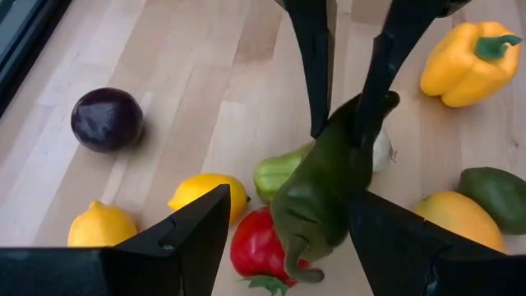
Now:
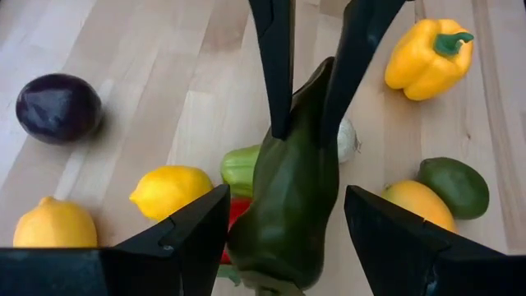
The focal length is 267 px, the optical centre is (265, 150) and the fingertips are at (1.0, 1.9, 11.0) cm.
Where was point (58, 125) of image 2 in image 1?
[106, 135]
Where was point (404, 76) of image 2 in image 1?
[442, 82]
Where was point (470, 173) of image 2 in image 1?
[519, 184]
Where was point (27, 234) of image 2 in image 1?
[79, 235]
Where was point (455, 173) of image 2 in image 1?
[502, 184]
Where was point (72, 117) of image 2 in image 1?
[118, 127]
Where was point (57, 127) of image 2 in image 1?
[104, 137]
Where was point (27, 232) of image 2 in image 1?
[79, 233]
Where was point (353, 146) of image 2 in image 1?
[388, 155]
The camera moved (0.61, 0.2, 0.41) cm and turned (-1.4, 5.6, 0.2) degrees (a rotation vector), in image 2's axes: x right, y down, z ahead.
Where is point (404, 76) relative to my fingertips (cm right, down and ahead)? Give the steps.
Match in image 1: (442, 82)
Lens distortion: small
With the camera's turn undone = (442, 82) rotated by (1.4, -5.6, -0.2) degrees = (407, 79)
Shift in x = 407 - 404 = 3 px, too small to triangulate
Estimated depth ≈ 29.6 cm
Right of the camera ≈ 15.6 cm
Down from the camera ≈ -8.3 cm
Offset = (right, down, depth) - fingertips = (15.6, -8.3, 29.6) - (1.0, 1.9, 11.0) = (14.6, -10.2, 18.6) cm
Is that point where the fingertips would close? no
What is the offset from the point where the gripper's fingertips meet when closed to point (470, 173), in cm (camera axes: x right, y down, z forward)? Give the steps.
Match in image 1: (519, 184)
Lens distortion: small
With the camera's turn undone = (519, 184) rotated by (1.4, -5.6, -0.2) degrees = (473, 174)
Shift in x = 473 - 470 = 3 px, too small to triangulate
Estimated depth ≈ 25.9 cm
Right of the camera ≈ 20.2 cm
Down from the camera ≈ 2.2 cm
Offset = (right, down, depth) - fingertips = (20.2, 2.2, 25.9) - (1.0, 1.9, 11.0) = (19.2, 0.3, 14.9) cm
Is that point where the fingertips would close? no
